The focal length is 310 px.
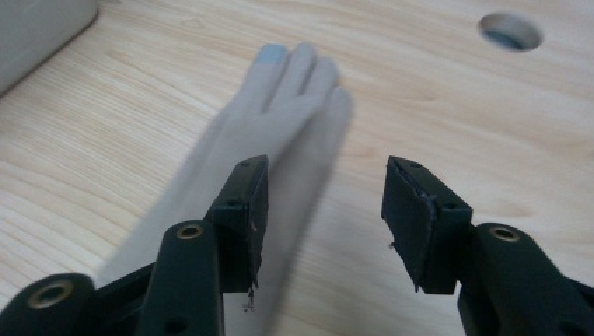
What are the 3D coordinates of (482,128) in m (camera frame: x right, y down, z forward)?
(0.124, -0.026, 0.202)

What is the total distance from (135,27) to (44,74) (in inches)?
2.97

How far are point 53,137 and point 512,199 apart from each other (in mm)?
284

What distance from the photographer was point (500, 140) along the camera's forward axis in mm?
197

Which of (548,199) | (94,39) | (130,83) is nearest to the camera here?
(548,199)

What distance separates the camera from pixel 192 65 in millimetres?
227

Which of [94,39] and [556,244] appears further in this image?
[94,39]

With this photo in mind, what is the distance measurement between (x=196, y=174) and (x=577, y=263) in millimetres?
213

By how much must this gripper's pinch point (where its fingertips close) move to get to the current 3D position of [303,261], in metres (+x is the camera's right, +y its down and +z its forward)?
(-0.005, 0.042, 0.045)

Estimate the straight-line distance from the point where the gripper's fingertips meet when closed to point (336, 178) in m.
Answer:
0.071

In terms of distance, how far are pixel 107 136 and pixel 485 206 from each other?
0.235 metres

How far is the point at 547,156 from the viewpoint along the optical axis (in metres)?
0.191

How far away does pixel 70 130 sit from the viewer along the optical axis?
196mm

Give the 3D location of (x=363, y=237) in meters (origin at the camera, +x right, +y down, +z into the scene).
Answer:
(0.036, 0.038, 0.164)

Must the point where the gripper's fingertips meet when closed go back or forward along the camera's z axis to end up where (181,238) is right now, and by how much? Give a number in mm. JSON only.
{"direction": "back", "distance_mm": 45}

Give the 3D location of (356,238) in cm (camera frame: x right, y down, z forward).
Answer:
(3.2, 3.8, 16.4)

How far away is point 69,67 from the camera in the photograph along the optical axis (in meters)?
0.224

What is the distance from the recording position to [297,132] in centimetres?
19.3

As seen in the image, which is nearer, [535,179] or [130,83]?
[535,179]

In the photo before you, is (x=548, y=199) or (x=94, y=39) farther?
(x=94, y=39)

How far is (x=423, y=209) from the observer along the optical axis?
0.078 metres

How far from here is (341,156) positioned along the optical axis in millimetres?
189

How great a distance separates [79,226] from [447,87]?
251 mm

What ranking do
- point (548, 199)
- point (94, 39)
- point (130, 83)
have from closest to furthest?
point (548, 199) < point (130, 83) < point (94, 39)

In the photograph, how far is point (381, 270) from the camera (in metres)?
0.156

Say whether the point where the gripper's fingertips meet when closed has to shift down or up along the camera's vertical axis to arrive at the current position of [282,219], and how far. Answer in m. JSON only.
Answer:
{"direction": "down", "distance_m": 0.022}

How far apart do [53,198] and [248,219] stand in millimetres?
162
